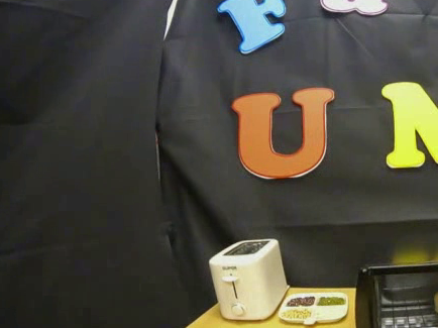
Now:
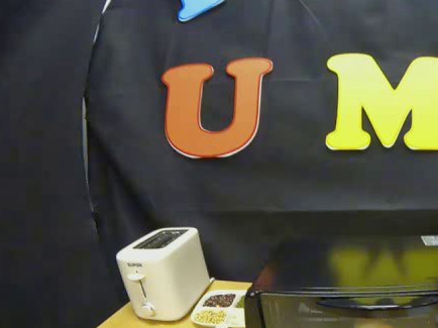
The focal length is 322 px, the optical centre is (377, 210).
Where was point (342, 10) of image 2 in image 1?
[389, 43]
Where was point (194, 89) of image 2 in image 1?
[264, 116]
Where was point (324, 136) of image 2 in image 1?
[384, 156]
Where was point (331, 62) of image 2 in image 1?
[385, 90]
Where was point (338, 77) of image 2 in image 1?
[392, 103]
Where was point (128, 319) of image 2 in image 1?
[215, 320]
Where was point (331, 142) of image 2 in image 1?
[391, 161]
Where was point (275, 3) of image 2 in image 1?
[328, 37]
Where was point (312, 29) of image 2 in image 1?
[365, 61]
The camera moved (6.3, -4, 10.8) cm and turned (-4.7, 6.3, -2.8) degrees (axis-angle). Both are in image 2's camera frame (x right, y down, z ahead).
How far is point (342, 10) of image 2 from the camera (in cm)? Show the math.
In image 1: (389, 43)
Lens distortion: too large to triangulate
Estimated depth ≈ 65.7 cm
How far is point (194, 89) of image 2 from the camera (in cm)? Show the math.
In image 1: (264, 116)
Lens distortion: too large to triangulate
Estimated depth ≈ 64.4 cm
